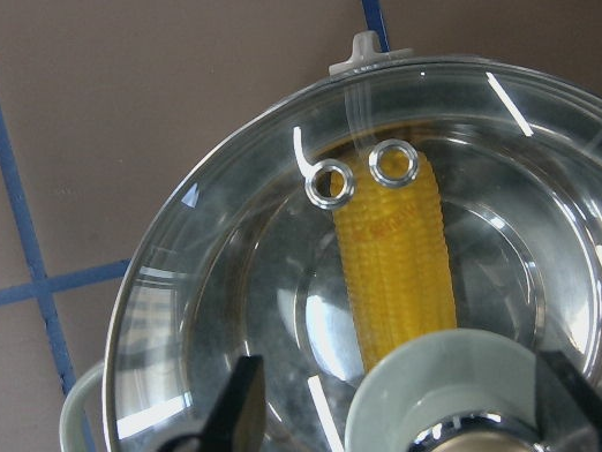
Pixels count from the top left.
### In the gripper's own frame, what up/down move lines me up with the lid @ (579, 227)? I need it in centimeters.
2.4 cm up.

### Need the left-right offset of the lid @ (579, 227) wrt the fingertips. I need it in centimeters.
9.6 cm to the right.

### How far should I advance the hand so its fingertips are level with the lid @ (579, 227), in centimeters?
10.1 cm.

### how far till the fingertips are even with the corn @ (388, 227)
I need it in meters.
0.082 m.

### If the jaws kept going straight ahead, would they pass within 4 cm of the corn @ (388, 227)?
Yes.

